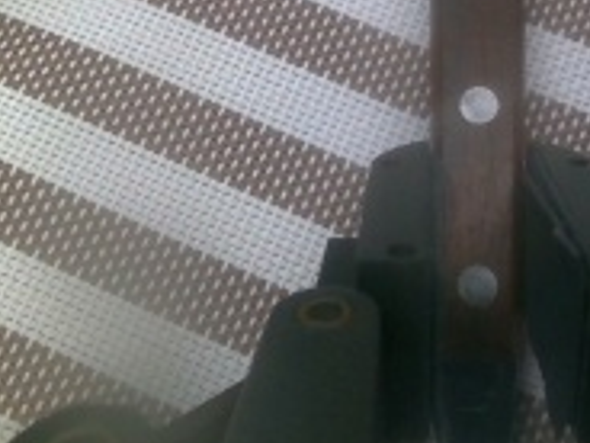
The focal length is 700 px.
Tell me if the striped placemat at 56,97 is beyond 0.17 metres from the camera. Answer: No
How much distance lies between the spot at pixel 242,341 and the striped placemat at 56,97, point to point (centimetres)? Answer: 5 centimetres
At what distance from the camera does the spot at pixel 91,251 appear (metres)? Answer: 0.12 metres
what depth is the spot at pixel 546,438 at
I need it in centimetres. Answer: 10 centimetres
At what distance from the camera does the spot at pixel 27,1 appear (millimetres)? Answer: 124 millimetres
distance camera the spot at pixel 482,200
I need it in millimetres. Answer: 84 millimetres
